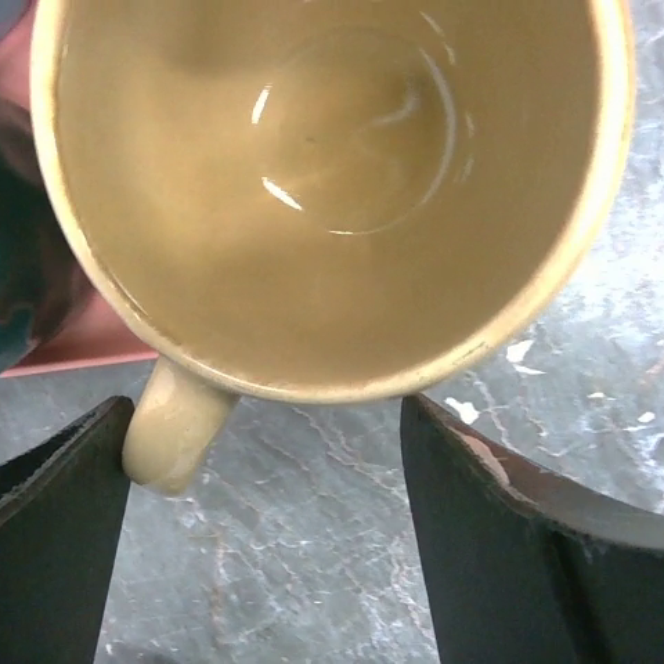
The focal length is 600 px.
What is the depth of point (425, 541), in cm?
12.5
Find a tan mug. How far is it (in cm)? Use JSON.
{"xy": [331, 166], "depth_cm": 15.4}
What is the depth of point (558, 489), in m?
0.088
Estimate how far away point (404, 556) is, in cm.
20.7
